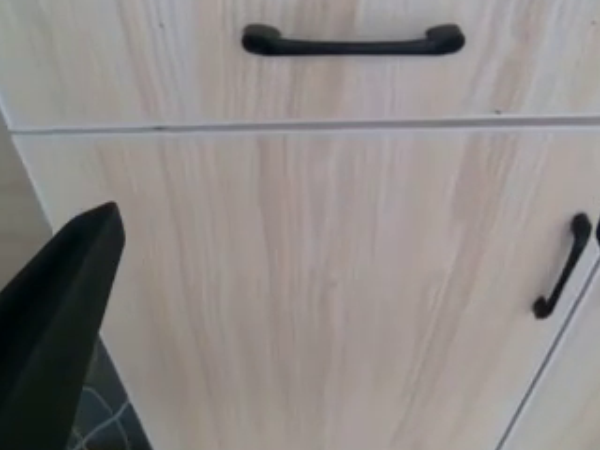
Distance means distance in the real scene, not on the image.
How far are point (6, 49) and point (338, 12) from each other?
20.3 centimetres

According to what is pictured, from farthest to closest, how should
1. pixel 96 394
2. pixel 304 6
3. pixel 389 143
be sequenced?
pixel 96 394, pixel 389 143, pixel 304 6

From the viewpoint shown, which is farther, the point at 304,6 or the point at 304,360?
the point at 304,360

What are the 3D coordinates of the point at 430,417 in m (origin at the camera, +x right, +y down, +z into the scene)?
(0.171, 0.251, 0.787)

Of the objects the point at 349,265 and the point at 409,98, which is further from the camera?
the point at 349,265

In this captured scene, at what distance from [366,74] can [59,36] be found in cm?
19.5

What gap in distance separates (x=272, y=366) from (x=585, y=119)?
1.313ft

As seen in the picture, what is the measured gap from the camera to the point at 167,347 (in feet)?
2.079

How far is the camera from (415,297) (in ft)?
1.977

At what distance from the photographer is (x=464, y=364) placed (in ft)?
2.297

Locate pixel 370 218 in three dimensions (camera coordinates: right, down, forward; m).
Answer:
(0.061, -0.006, 0.521)

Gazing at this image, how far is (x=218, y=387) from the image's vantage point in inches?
27.16

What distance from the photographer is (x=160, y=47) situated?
0.389 metres

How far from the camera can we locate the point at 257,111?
0.436 m

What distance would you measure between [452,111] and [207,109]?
0.584 ft

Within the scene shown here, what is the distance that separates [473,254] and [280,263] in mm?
177

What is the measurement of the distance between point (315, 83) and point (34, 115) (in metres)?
0.191

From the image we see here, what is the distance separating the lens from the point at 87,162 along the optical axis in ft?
1.503

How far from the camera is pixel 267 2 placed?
0.372m

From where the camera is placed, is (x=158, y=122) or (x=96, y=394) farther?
(x=96, y=394)

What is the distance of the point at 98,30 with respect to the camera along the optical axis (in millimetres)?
377

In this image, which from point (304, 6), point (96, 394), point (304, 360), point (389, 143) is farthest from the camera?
point (96, 394)

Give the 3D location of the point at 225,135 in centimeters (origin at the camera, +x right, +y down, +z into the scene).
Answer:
(-5.3, -6.4, 45.0)
